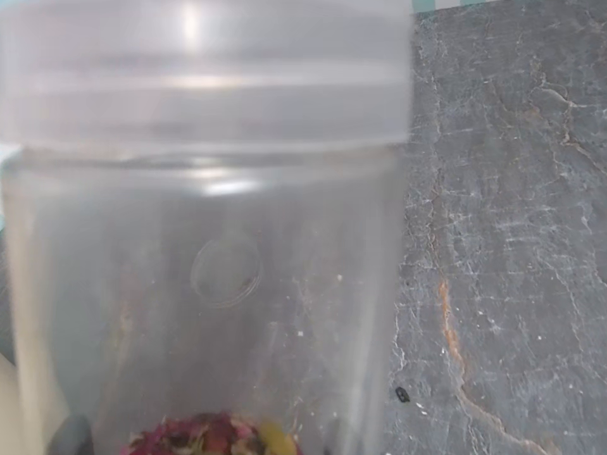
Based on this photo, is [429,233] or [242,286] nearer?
[242,286]

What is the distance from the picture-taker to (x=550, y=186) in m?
0.351

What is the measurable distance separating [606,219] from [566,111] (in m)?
0.115

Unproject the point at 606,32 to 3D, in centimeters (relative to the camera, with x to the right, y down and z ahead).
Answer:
(27.2, -17.2, 46.0)

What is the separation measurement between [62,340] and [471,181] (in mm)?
355

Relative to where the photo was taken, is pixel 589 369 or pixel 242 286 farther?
pixel 589 369

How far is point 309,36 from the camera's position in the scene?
4.8 centimetres

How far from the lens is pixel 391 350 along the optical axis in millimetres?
287

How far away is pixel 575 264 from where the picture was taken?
307 millimetres

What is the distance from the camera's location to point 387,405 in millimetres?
267

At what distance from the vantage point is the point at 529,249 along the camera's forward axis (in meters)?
0.319

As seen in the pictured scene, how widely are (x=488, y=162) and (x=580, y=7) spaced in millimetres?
241

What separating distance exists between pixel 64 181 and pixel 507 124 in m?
0.412

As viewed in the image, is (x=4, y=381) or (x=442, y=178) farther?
(x=442, y=178)

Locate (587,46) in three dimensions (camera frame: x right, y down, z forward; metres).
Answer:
(0.253, -0.159, 0.453)

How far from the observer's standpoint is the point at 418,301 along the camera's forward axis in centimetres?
31.0

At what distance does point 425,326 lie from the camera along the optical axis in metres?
0.297

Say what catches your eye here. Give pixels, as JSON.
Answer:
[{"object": "lid", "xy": [199, 64]}]
